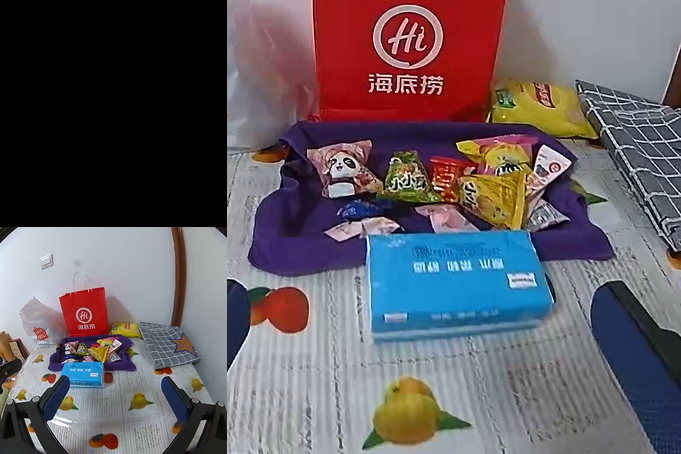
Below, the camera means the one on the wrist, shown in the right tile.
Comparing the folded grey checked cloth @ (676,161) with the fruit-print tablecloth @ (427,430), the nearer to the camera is the fruit-print tablecloth.
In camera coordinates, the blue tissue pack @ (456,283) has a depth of 346 mm.
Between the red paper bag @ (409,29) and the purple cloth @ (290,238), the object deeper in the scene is the red paper bag.
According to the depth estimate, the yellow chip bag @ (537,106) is 622 mm from the camera.
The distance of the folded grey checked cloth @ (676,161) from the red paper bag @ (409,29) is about 456 mm.
